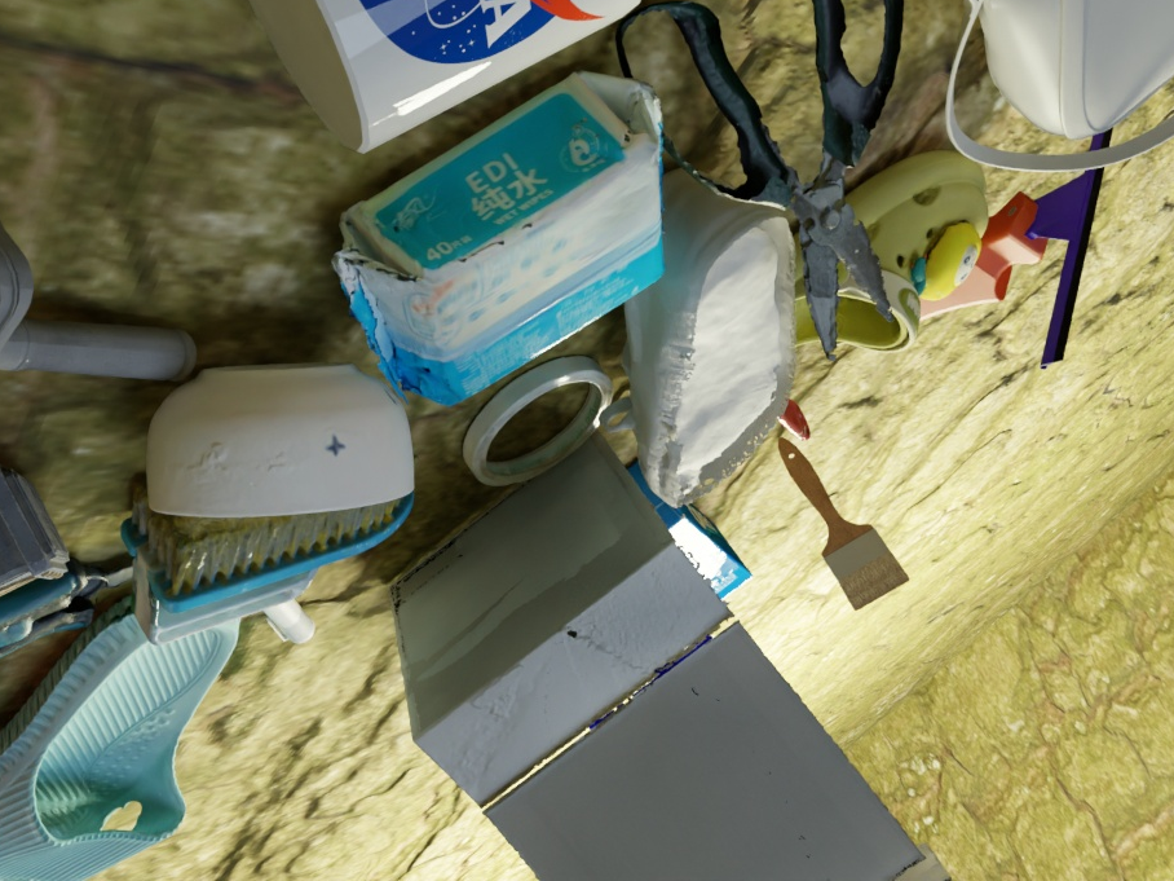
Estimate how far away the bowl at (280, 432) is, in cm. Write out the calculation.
Opposite edges: (147, 446), (411, 434)
Physical span ≈ 10.5 cm
Apparent span = √((411 - 147)² + (446 - 434)²) = 264 px
Focal length ≈ 1190 px
Distance = focal length × physical span / apparent span = 1190 × 10.5 / 264 = 47.3 cm
